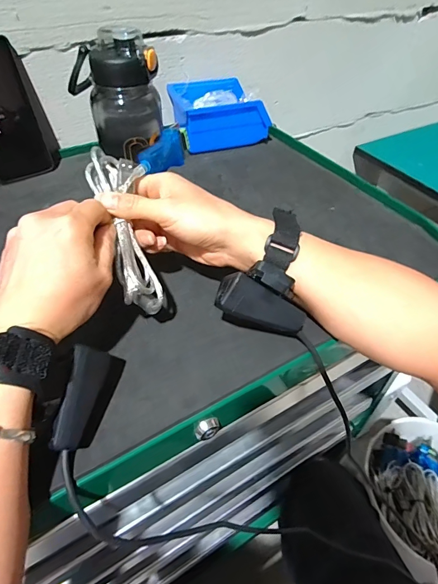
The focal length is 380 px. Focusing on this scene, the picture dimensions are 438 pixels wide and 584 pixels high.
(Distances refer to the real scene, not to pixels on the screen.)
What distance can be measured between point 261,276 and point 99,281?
12.2cm

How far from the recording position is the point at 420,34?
82.3 cm

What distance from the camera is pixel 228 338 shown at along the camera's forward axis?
1.108 ft

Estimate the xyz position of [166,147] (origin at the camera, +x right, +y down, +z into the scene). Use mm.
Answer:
(-50, -138, 358)

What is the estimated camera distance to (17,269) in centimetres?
24.3

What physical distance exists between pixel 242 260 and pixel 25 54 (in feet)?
1.34

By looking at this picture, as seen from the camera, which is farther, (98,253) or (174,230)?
(174,230)

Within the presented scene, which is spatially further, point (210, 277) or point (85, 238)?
point (210, 277)

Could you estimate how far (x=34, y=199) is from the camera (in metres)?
0.49

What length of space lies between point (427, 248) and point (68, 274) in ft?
1.22

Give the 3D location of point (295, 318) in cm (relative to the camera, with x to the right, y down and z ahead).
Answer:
(6.1, 2.1, 30.2)

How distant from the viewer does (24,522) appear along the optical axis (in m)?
0.22

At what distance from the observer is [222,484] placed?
50.2 centimetres

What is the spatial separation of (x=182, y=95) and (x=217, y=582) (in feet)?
3.63

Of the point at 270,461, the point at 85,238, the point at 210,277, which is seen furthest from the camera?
the point at 270,461

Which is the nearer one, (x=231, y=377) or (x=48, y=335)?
(x=48, y=335)

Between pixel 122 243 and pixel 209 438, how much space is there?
17.5cm

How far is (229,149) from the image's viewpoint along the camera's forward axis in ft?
1.95

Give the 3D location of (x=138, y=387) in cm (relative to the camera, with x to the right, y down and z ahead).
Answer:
(-6.4, 7.6, 30.1)

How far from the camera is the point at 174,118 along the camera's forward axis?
61.4 centimetres

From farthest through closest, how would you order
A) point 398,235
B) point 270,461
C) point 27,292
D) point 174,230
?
point 270,461, point 398,235, point 174,230, point 27,292

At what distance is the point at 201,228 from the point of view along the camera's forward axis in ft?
1.00

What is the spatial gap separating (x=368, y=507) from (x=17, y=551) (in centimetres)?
52.6
